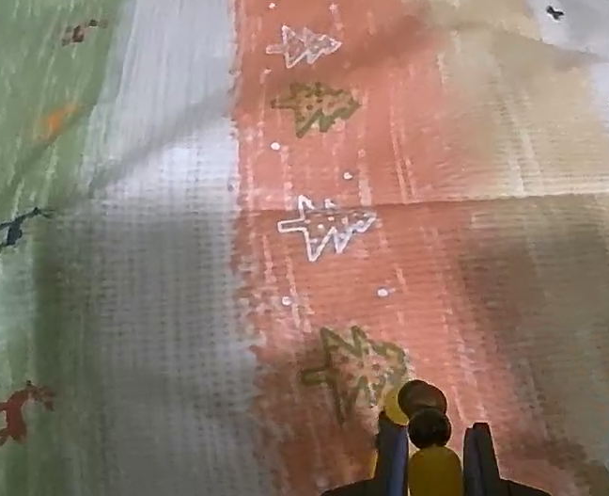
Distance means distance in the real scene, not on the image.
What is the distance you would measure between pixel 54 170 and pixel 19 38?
13.7 cm

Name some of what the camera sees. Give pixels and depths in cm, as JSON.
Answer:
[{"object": "striped cloth", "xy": [519, 136], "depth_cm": 28.9}]

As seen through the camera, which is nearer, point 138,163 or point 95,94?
point 138,163

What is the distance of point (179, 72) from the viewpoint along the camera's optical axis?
1.010 ft

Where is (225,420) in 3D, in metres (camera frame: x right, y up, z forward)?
(-0.031, -0.063, 0.208)

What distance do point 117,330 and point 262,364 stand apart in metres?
0.06

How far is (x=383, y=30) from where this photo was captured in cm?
33.3

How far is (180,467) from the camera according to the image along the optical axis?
0.648 ft

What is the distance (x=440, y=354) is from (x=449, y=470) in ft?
0.38

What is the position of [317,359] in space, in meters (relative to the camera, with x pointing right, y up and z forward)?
(0.004, -0.043, 0.222)

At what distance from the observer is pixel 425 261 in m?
0.25

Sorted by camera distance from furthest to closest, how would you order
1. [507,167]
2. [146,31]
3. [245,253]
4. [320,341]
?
[146,31] > [507,167] > [245,253] > [320,341]

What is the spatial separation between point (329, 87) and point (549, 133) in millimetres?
121

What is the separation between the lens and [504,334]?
22.8 centimetres

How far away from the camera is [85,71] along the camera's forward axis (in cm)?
31.0

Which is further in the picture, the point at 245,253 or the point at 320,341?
the point at 245,253

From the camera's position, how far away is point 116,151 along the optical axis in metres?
0.27

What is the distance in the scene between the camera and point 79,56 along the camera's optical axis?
0.32 meters
